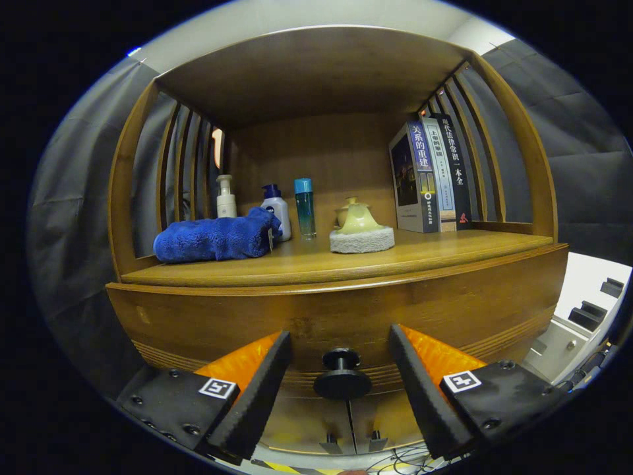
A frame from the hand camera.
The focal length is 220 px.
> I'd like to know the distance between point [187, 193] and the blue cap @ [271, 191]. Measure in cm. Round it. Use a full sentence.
The distance of point [187, 193] from the blue cap @ [271, 191] is about 19 centimetres.
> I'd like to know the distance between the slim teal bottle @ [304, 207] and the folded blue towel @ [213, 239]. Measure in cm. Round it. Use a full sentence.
The distance of the slim teal bottle @ [304, 207] from the folded blue towel @ [213, 239] is about 25 centimetres.
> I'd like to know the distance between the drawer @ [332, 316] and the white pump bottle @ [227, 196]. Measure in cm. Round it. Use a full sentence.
The distance of the drawer @ [332, 316] from the white pump bottle @ [227, 196] is about 43 centimetres.
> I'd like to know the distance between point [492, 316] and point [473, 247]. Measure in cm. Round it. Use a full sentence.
The distance of point [492, 316] from point [473, 247] is about 8 centimetres.
